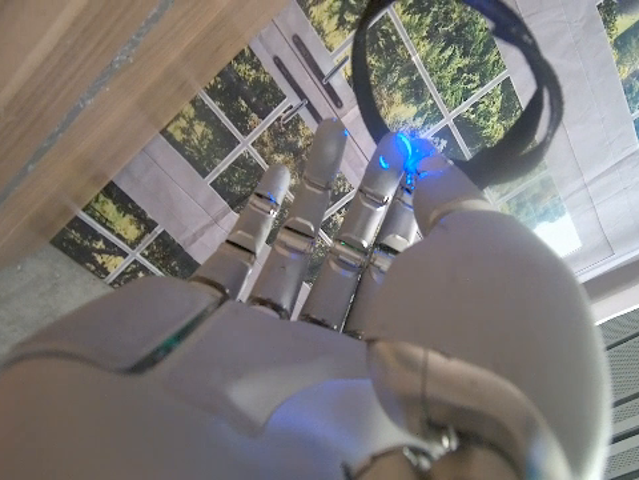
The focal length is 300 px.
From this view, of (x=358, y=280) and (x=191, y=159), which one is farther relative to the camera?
(x=191, y=159)

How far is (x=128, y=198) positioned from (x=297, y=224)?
67.2 cm

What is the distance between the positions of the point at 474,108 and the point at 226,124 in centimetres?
44.9

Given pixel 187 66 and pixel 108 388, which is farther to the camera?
pixel 187 66

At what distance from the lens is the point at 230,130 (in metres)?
0.586

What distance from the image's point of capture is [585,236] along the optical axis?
56.1 cm

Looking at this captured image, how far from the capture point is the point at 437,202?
9.0 cm

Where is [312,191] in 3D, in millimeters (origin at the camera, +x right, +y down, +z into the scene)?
(-2, -19, 131)

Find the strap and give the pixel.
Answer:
(550, 99)

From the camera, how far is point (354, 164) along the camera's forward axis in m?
0.579

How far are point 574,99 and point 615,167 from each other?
157 millimetres

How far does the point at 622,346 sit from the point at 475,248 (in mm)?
1537

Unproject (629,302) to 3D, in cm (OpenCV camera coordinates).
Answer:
(68.8, 12.7, 56.9)

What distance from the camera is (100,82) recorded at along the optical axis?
1.062 feet

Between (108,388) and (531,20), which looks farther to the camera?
(531,20)

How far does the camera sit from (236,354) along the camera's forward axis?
2.53 inches

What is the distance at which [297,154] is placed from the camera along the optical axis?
0.586 m

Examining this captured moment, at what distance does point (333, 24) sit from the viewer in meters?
0.491
